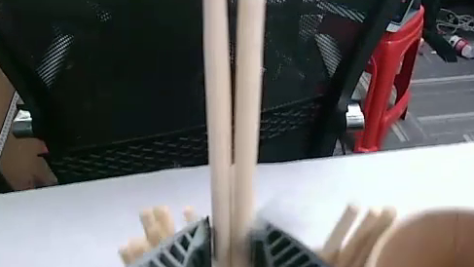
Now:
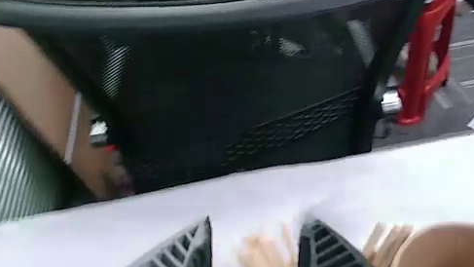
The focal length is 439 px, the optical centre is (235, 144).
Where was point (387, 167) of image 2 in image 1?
[350, 173]
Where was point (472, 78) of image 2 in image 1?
[429, 115]
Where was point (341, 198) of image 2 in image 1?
[294, 204]
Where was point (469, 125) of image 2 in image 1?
hidden
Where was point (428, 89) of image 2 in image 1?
[387, 119]
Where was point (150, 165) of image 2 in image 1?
[79, 161]
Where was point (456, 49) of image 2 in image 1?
[416, 85]
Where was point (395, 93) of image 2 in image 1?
[359, 107]
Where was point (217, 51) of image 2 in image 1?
[164, 22]
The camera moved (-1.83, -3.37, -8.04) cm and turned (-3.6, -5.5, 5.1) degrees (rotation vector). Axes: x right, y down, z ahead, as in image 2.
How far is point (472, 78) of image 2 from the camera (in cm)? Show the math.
Match in image 1: (429, 115)
Lens distortion: small
Corrected for the turn = (429, 115) rotated by (3.6, 5.5, -5.1) degrees = (479, 65)
Shift in y = 65 - 78 = -13 px
Pixels from centre = 65 - 144 = -79 px
Depth = (focal length * move down - pixels from centre * move ahead) / shift = (439 * (-3.37) - (-79) * (-8.04)) / (-13) = (-1479.43 - 635.16) / (-13) = -2114.59 / (-13) = 162.7 cm
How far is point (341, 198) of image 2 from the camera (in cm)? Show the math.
Match in image 1: (294, 204)
Lens distortion: small
Corrected for the turn = (294, 204) rotated by (3.6, 5.5, -5.1) degrees = (341, 170)
Shift in y = 170 - 198 = -28 px
Pixels from centre = 170 - 144 = 26 px
Depth = (focal length * move down - pixels from centre * move ahead) / shift = (439 * (-3.37) - 26 * (-8.04)) / (-28) = (-1479.43 - (-209.04)) / (-28) = -1270.39 / (-28) = 45.4 cm
